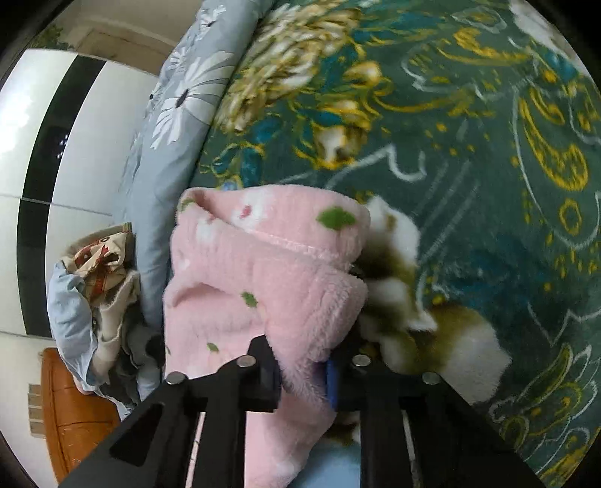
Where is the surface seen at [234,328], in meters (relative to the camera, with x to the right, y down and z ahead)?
(-0.035, 0.038, 0.119)

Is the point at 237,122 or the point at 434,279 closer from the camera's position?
the point at 434,279

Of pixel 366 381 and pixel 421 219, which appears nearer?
pixel 366 381

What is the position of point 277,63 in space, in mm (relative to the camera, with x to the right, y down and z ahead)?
(-26, -233, 201)

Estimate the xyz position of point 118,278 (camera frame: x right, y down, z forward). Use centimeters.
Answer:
(-32.3, 3.5, 32.0)

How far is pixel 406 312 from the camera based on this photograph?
107mm

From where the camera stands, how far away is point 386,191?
0.12 meters

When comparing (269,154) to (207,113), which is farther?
(207,113)

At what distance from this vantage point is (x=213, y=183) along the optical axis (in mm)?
249

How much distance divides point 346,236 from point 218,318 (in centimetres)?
8.4

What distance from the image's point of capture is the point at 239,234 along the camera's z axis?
111mm

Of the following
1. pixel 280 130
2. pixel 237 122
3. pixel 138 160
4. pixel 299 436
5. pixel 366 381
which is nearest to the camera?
pixel 366 381

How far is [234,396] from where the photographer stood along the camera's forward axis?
0.06 metres

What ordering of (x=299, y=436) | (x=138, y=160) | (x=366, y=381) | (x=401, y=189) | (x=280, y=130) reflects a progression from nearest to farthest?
(x=366, y=381) < (x=299, y=436) < (x=401, y=189) < (x=280, y=130) < (x=138, y=160)

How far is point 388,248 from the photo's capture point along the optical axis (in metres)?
0.12

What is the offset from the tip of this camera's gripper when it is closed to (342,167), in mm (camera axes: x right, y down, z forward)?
(26, -94, 8)

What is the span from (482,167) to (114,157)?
156.5 cm

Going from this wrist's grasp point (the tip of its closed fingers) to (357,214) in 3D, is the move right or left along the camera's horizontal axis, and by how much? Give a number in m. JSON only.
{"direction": "right", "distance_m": 0.025}

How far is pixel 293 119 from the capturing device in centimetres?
17.0

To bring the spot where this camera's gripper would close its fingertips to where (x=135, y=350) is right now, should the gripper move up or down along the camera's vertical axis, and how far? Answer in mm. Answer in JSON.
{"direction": "down", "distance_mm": 104}

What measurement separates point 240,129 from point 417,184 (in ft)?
0.67

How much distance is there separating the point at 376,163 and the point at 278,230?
0.07m

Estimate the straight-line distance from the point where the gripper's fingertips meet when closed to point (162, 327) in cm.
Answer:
31.0

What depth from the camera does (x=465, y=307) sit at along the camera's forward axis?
0.09 m

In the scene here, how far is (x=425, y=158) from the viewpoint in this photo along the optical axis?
0.10m

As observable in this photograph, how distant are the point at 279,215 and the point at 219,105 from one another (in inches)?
11.41

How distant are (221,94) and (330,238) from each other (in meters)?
0.32
